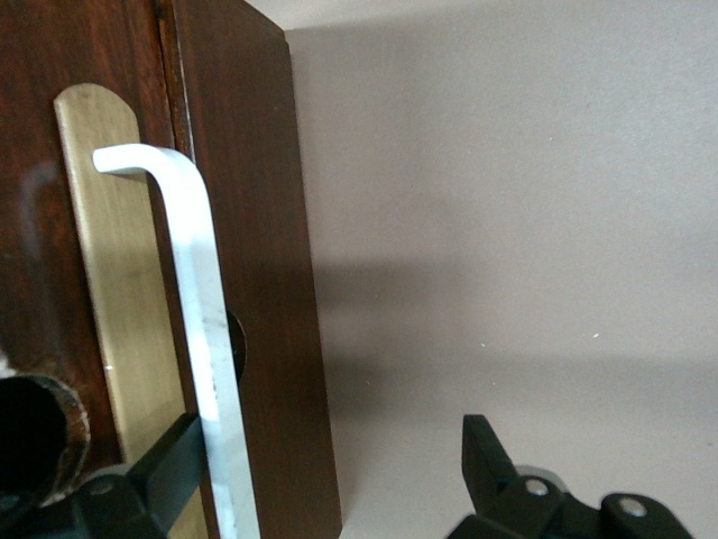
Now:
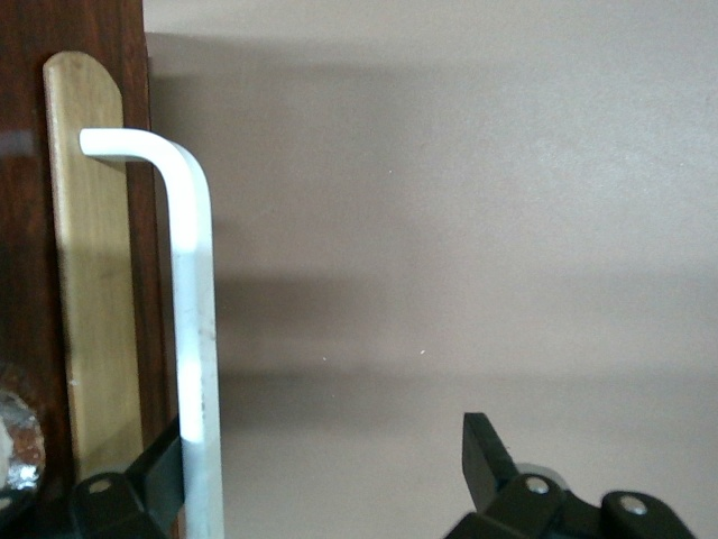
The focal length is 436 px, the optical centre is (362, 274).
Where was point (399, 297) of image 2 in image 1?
[569, 274]
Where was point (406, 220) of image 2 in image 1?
[574, 189]
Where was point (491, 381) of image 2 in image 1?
[687, 365]
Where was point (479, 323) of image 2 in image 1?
[669, 300]
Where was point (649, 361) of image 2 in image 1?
out of view
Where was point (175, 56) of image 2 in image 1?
[316, 46]
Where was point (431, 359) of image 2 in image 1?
[609, 341]
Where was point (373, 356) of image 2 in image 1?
[539, 339]
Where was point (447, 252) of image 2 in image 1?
[625, 220]
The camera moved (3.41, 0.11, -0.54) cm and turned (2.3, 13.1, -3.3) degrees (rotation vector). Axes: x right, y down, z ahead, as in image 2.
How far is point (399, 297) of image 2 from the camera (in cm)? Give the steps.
In image 1: (569, 274)
Lens distortion: small
Corrected for the turn = (569, 274) rotated by (-2.3, -13.1, 3.3) degrees = (456, 299)
Shift in x = 456 - 399 = 57 px
Pixels from centre = 456 - 362 = 94 px
Depth = (focal length * move right - pixels from centre * move ahead) / shift = (436 * 3.41 - 94 * (-0.54)) / 57 = (1486.76 - (-50.76)) / 57 = 1537.52 / 57 = 27.0 cm
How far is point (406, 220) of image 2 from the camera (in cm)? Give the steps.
In image 1: (574, 189)
Lens distortion: small
Corrected for the turn = (574, 189) rotated by (-2.3, -13.1, 3.3) degrees = (464, 222)
Shift in x = 464 - 406 = 58 px
Pixels from centre = 464 - 362 = 102 px
Depth = (focal length * move right - pixels from centre * move ahead) / shift = (436 * 3.41 - 102 * (-0.54)) / 58 = (1486.76 - (-55.08)) / 58 = 1541.84 / 58 = 26.6 cm
